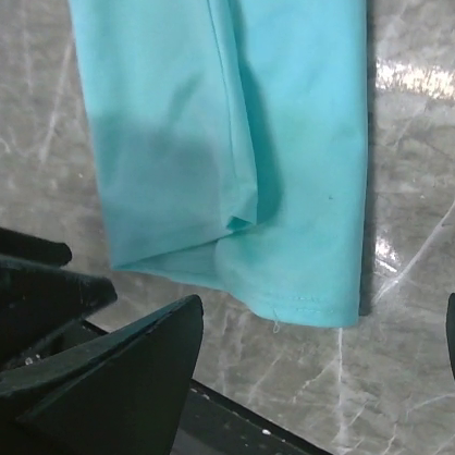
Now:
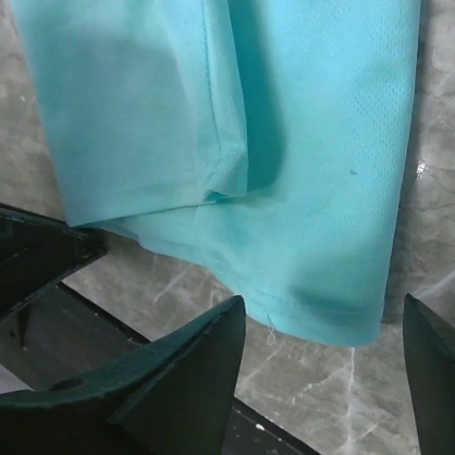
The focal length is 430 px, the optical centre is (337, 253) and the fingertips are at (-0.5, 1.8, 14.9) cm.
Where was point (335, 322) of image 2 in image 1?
[323, 308]
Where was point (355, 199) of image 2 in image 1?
[333, 216]
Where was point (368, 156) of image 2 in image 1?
[340, 186]
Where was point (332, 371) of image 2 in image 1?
[325, 365]
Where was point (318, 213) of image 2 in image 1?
[308, 230]
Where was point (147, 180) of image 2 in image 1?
[180, 223]
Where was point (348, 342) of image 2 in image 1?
[335, 324]
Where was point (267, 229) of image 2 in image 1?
[271, 247]
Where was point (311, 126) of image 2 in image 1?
[300, 172]
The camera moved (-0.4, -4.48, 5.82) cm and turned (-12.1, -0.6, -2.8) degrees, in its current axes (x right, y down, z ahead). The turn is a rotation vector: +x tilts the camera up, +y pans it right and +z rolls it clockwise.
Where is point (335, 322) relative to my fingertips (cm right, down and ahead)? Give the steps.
Match in image 1: (323, 308)
Lens distortion: small
With the camera's turn undone = (323, 308) rotated by (12.1, 0.6, 2.8) degrees = (327, 216)
Disparity in y = 216 - 322 = -106 px
Pixels from centre = 216 - 253 = -37 px
Depth = (focal length * move down - pixels from centre * move ahead) / disparity = (430 * (-4.48) - (-37) * 5.82) / (-106) = (-1926.4 - (-215.34)) / (-106) = -1711.06 / (-106) = 16.1 cm
Right of the camera = (x - centre x) * depth / focal length = (335 - 337) * 16.1 / 430 = -0.1 cm
Down from the camera = (y - centre y) * depth / focal length = (322 - 253) * 16.1 / 430 = 2.6 cm
From the fingertips = (right, down, depth) - fingertips = (-0.1, 2.6, 16.1) - (-0.5, 1.8, 14.9) = (0.4, 0.8, 1.2) cm
Would closing now pinch that exact spot? maybe
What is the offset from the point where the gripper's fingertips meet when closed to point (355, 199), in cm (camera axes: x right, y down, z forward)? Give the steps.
Match in image 1: (333, 216)
Lens distortion: small
With the camera's turn undone = (333, 216) rotated by (12.1, 0.6, 2.8) degrees = (342, 121)
Disparity in y = 121 - 199 = -78 px
Pixels from centre = 121 - 253 = -132 px
Depth = (focal length * move down - pixels from centre * move ahead) / disparity = (430 * (-4.48) - (-132) * 5.82) / (-78) = (-1926.4 - (-768.24)) / (-78) = -1158.16 / (-78) = 14.8 cm
Right of the camera = (x - centre x) * depth / focal length = (355 - 337) * 14.8 / 430 = 0.6 cm
Down from the camera = (y - centre y) * depth / focal length = (199 - 253) * 14.8 / 430 = -1.9 cm
From the fingertips = (right, down, depth) - fingertips = (0.6, -1.9, 14.8) - (-0.5, 1.8, 14.9) = (1.1, -3.7, -0.1) cm
Would closing now pinch that exact spot? no
